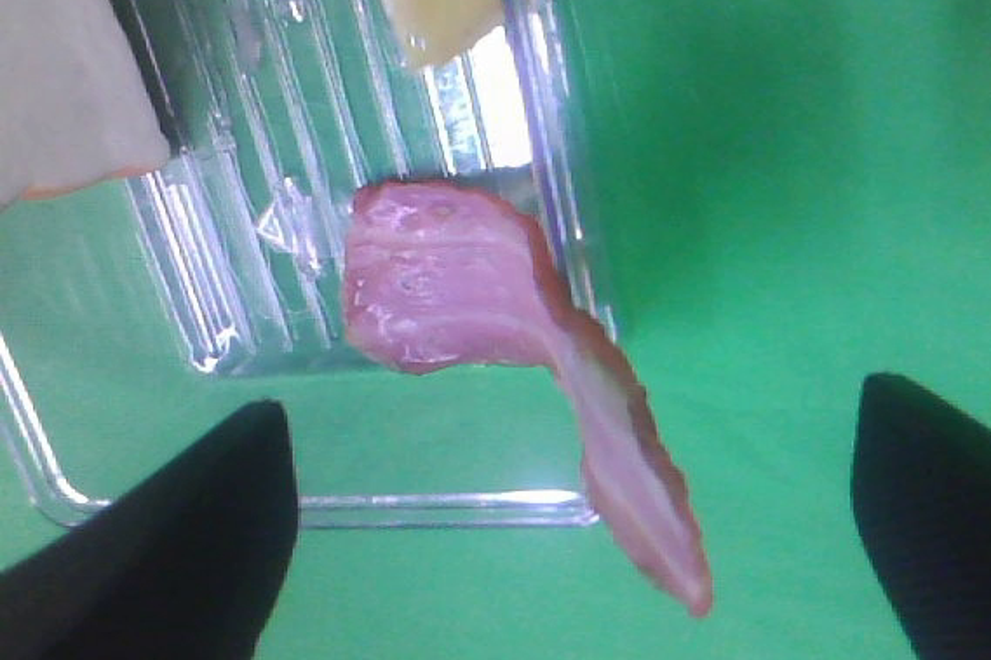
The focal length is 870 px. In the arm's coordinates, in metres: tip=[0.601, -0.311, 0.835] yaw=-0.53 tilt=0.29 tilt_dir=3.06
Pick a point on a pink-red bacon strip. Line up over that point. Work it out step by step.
Pink-red bacon strip: at (490, 310)
Where the gripper would land: (574, 406)
Gap right in the image: about -0.031 m
Gap up in the image: about -0.024 m (measured in the arm's xy plane; from this camera angle, the point appears above the landing spot)
Image right, in the arm's axes = (cos(yaw), sin(yaw)) = (cos(-0.53), sin(-0.53)) = (0.863, -0.506)
Image up, in the arm's axes = (-sin(yaw), cos(yaw)) = (0.506, 0.863)
Move = gap right * image right + gap up * image up = -0.031 * (0.863, -0.506) + (-0.024) * (0.506, 0.863) = (-0.039, -0.005) m
Goal = tip + move = (0.601, -0.311) + (-0.039, -0.005) = (0.562, -0.316) m
Length of the move = sqrt((-0.039)^2 + (-0.005)^2) = 0.039 m
Lined up to begin with (within 0.02 m)? 0.039 >= 0.02, so no
